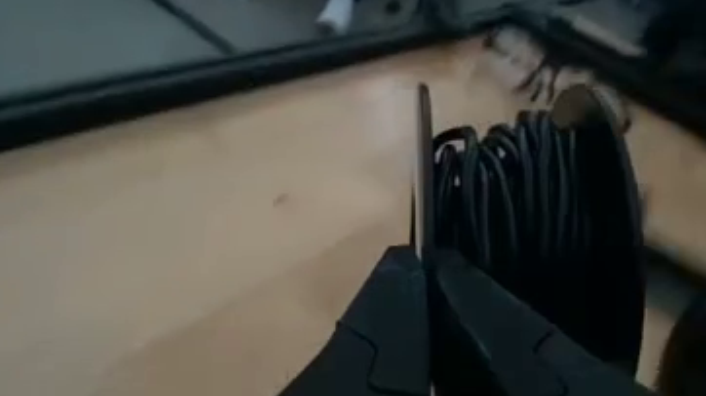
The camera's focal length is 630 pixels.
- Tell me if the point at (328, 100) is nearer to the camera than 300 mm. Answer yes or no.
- no
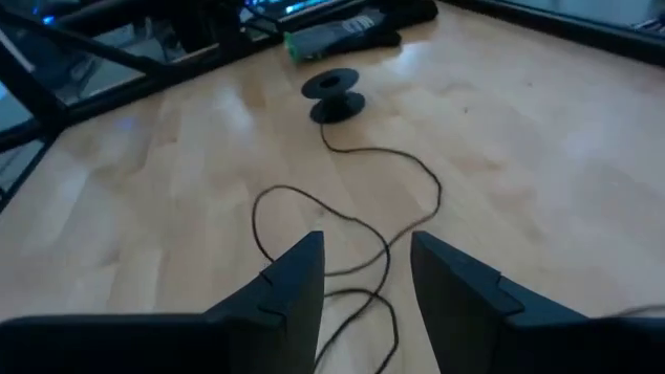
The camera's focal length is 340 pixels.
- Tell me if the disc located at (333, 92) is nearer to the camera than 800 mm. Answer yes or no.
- yes
